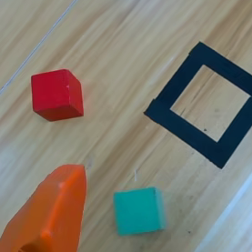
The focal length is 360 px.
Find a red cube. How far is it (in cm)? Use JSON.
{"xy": [57, 95], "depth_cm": 36.1}
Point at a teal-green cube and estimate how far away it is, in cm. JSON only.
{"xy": [139, 211], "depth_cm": 33.1}
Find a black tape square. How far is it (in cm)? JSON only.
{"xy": [236, 72], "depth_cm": 38.7}
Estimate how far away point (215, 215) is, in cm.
36.3
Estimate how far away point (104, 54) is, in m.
0.408
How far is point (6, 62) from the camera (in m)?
0.419
